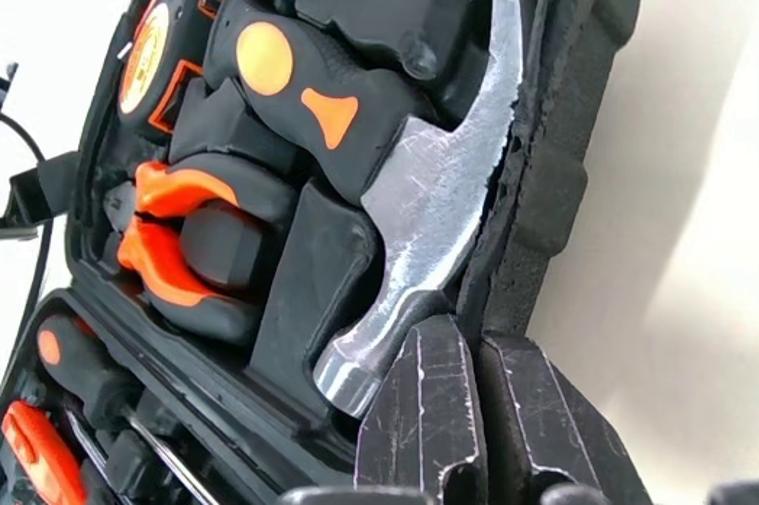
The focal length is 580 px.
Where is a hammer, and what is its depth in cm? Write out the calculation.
Position in the image: (426, 220)
Endpoints: (324, 396), (521, 25)
Apparent size = √((521 - 324)² + (396 - 25)²) = 420 px
Actual size ≈ 7.9 cm
Depth = focal length · actual size / apparent size = 580 · 7.9 / 420 = 10.9 cm
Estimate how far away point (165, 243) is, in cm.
19.4
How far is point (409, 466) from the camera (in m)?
0.062
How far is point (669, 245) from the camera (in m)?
0.122
